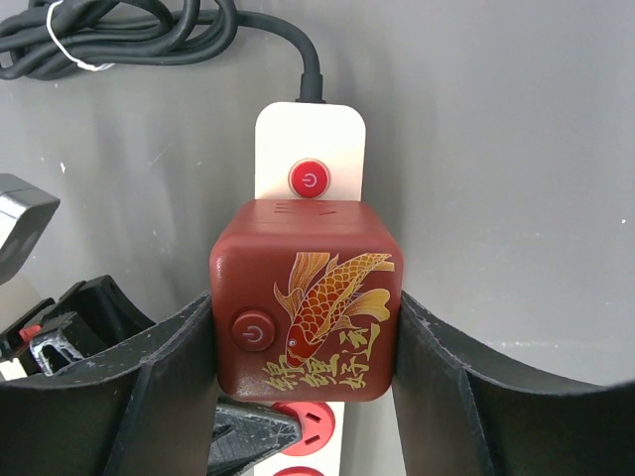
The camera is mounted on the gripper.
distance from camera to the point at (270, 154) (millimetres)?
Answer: Looks like 159 millimetres.
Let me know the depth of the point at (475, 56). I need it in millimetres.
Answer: About 193 millimetres.
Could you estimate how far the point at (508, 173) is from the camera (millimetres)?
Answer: It's about 198 millimetres away.
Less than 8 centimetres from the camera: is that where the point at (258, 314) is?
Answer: No
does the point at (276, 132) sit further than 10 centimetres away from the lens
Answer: Yes
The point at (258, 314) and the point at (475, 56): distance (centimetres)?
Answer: That's roughly 17 centimetres.
